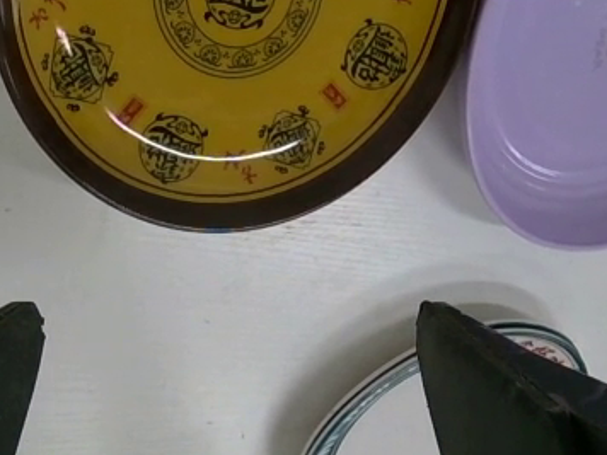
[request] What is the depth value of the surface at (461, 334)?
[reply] 12.0 cm
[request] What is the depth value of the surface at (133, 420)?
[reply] 30.4 cm
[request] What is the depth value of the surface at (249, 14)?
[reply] 20.7 cm
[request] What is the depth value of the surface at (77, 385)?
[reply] 28.1 cm
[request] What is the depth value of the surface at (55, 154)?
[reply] 18.7 cm
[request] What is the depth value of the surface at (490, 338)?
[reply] 11.7 cm
